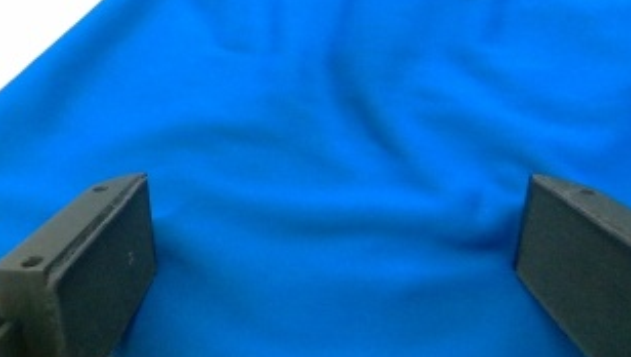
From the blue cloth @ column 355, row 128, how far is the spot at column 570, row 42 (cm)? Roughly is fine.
Roughly 7 cm in a straight line.
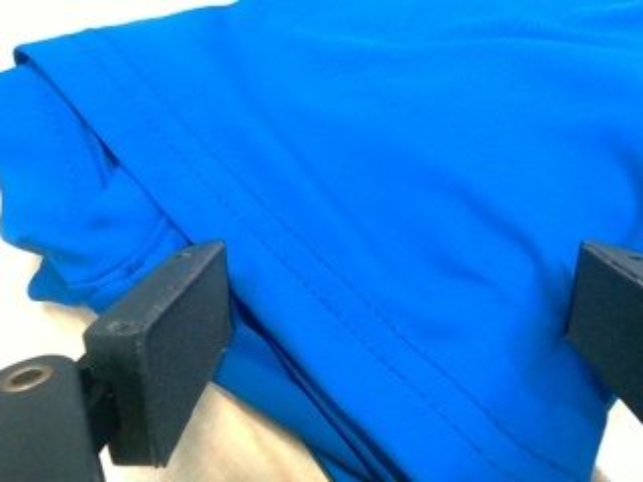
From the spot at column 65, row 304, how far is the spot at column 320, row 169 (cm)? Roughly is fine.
Roughly 7 cm in a straight line.
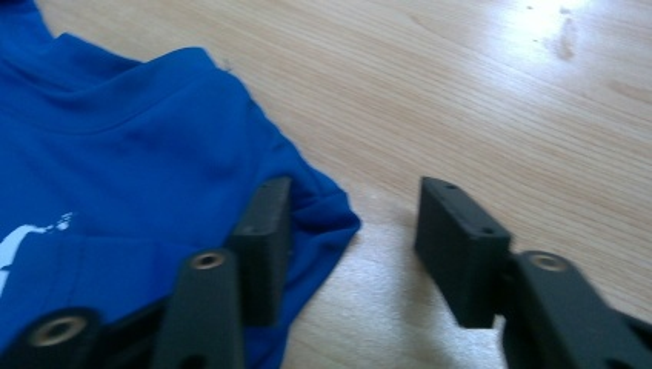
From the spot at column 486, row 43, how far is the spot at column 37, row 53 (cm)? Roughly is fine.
Roughly 20 cm in a straight line.
